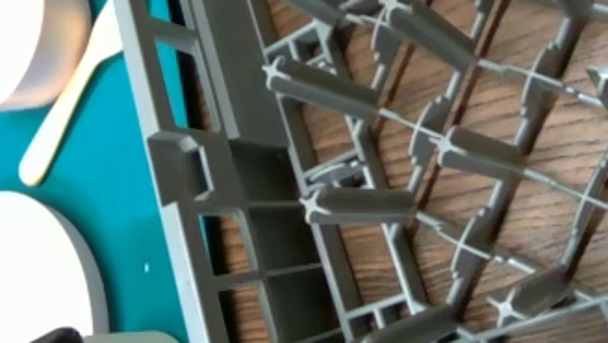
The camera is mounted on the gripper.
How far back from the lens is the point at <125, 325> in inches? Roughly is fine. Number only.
15

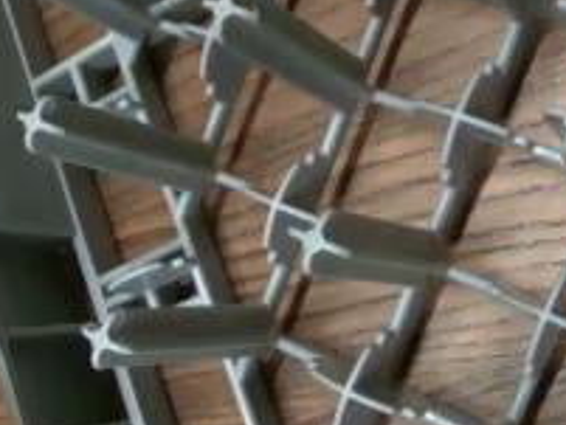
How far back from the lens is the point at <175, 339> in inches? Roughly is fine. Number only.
8

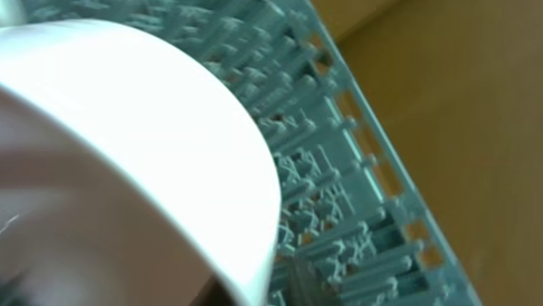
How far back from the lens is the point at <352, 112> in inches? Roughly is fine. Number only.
19

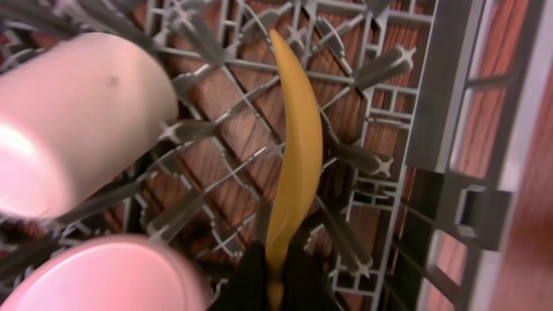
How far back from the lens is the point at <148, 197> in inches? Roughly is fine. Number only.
9

